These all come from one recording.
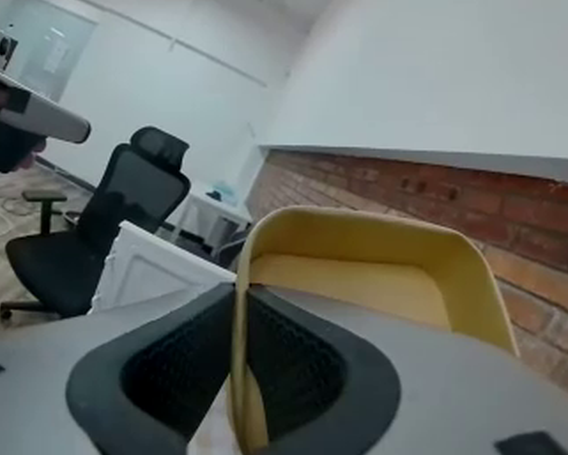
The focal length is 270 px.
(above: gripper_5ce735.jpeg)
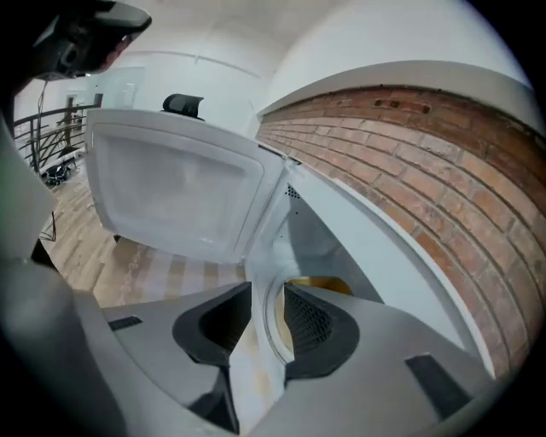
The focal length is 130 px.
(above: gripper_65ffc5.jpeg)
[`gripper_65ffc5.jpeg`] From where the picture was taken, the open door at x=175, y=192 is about 169 mm away.
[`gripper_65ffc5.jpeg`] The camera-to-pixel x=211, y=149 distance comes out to 140 mm.
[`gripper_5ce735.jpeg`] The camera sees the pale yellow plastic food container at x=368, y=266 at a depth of 164 mm.
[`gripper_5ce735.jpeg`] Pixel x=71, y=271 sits 1000 mm from the camera.
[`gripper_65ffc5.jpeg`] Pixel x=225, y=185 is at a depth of 176 mm.
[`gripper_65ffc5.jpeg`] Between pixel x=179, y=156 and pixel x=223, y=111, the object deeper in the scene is pixel x=223, y=111.
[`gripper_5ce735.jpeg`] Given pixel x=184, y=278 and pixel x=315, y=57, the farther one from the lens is pixel x=315, y=57.
